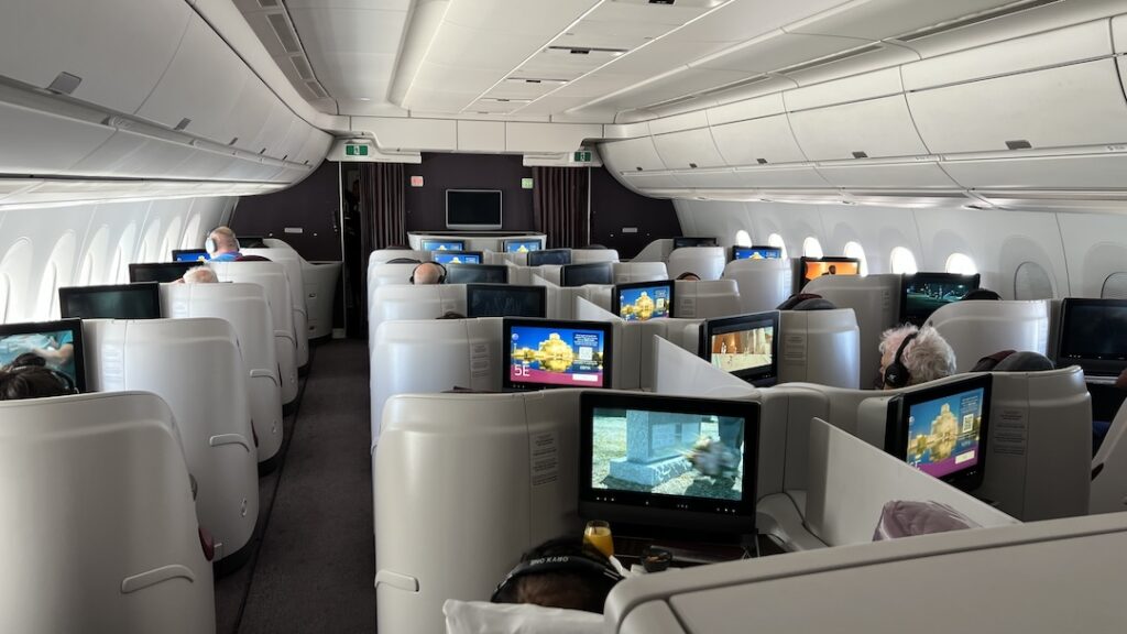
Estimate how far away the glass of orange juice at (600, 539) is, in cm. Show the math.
Endpoints: (604, 521), (604, 556)
True size ≈ 12.3 cm
Size in pixels = 556 - 521 = 35 px
Focal length ≈ 800 px
Distance = focal length * true size / size in pixels = 800 * 12.3 / 35 = 281.1 cm
